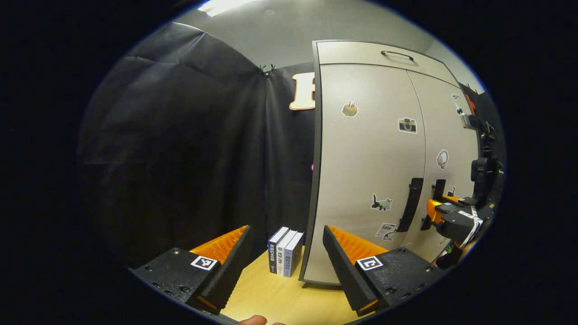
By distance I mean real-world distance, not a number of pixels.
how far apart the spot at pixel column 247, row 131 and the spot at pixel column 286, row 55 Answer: Just about 806 mm.
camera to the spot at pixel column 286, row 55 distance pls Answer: The depth is 823 mm.
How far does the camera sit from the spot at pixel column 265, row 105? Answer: It's about 840 mm away.
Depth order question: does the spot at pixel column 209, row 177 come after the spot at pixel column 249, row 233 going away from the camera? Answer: Yes
